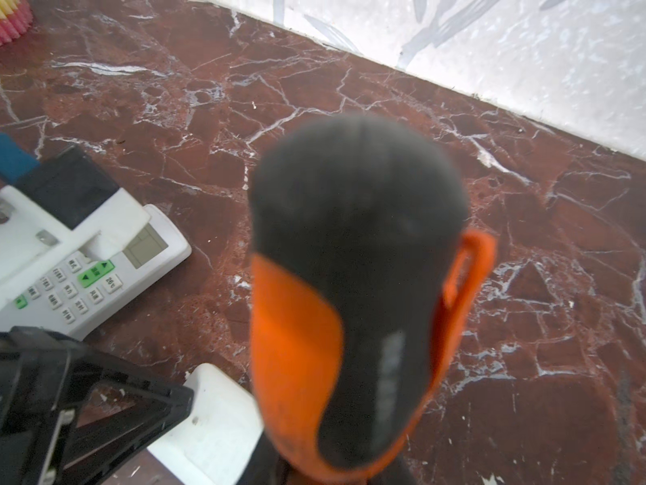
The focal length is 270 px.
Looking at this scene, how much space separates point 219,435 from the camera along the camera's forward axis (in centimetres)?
16.7

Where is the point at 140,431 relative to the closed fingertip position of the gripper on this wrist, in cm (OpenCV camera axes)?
(-9.6, 4.3, 5.0)

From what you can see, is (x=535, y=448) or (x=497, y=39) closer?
(x=535, y=448)

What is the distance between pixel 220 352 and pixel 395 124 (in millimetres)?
297

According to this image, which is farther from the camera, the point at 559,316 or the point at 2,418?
the point at 559,316

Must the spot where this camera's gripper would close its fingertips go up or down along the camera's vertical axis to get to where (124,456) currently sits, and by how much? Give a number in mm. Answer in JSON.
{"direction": "down", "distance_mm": 47}

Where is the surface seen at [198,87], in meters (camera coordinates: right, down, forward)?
(-0.147, -0.172, 0.324)

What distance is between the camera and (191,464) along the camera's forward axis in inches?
6.27

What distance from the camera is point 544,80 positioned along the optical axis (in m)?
0.366

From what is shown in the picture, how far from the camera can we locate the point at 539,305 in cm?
24.7

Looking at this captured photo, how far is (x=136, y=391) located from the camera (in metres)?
0.138

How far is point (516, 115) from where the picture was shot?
366mm

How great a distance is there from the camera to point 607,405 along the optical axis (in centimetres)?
21.5

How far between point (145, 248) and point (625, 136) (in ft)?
1.961

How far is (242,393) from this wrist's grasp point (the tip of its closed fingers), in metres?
0.109

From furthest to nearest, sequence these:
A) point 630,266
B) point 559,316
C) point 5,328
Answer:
point 630,266, point 559,316, point 5,328

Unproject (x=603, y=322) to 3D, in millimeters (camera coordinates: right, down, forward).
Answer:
(254, 67, 247)

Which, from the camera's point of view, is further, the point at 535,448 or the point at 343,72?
the point at 343,72

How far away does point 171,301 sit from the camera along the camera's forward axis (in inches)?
8.46

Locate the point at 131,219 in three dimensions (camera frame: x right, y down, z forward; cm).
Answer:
(-9.7, -1.1, 13.8)

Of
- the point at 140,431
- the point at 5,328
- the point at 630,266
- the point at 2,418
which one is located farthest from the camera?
the point at 630,266

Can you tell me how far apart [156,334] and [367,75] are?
14.58 inches

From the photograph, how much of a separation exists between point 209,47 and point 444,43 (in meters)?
0.317

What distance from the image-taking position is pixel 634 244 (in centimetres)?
29.1

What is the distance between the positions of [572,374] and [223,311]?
0.287 metres

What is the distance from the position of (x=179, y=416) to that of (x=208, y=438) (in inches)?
0.87

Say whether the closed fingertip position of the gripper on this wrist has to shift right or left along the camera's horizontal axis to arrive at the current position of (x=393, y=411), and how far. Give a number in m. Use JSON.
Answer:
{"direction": "right", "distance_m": 0.017}
